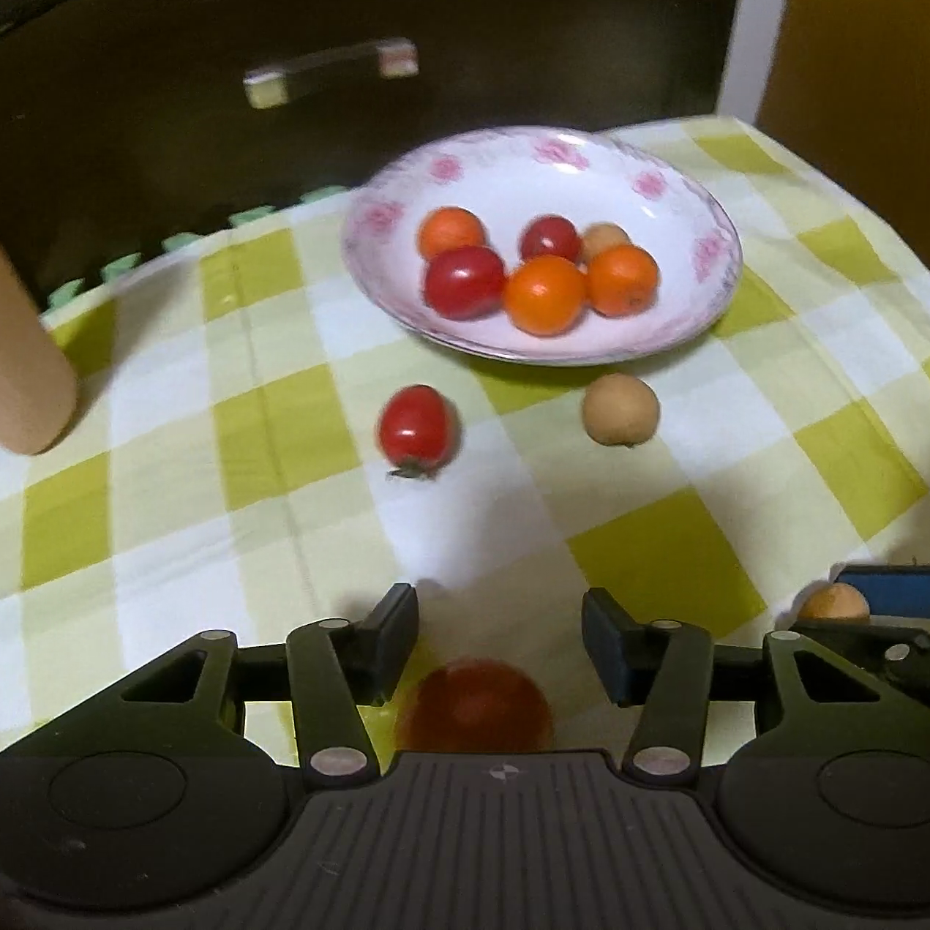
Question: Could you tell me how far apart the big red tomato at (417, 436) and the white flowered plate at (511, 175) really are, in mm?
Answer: About 179 millimetres apart.

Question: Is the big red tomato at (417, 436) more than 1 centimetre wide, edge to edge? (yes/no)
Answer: Yes.

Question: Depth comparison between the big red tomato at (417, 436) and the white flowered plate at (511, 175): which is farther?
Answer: Probably the white flowered plate.

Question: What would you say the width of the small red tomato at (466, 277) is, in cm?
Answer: Best guess: 3.2 centimetres.

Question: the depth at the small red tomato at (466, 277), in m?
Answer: Close to 0.205 metres.

